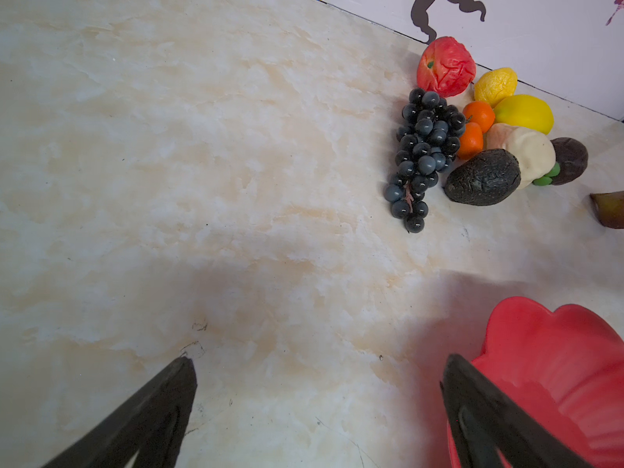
How much is the distance from the red flower-shaped dish at (586, 365) to the dark fruit at (569, 160)? Report lengths in metres. Reply in plain English.

Taking depth into account, the red flower-shaped dish at (586, 365) and the dark fruit at (569, 160) are 0.242 meters apart.

How far from the camera would you say the dark fruit at (569, 160) is? Report lengths in metres. Reply in plain English.

The distance from the camera to the dark fruit at (569, 160) is 0.335 meters.

the depth at the brown pear at (619, 208)? Report lengths in metres. Reply in plain English.

The camera sees the brown pear at (619, 208) at a depth of 0.358 meters.

Depth to the red flower-shaped dish at (586, 365), please. Report lengths in metres. Reply in plain English.

From where the picture was taken, the red flower-shaped dish at (586, 365) is about 0.237 meters away.

how far between the surface at (290, 325) and the brown pear at (619, 208)
Report lengths in metres. Reply in plain English.

The distance of the surface at (290, 325) from the brown pear at (619, 208) is about 0.482 meters.

the depth at the surface at (545, 299)? Report lengths in metres. Reply in plain English.

The camera's distance to the surface at (545, 299) comes out to 0.293 meters.

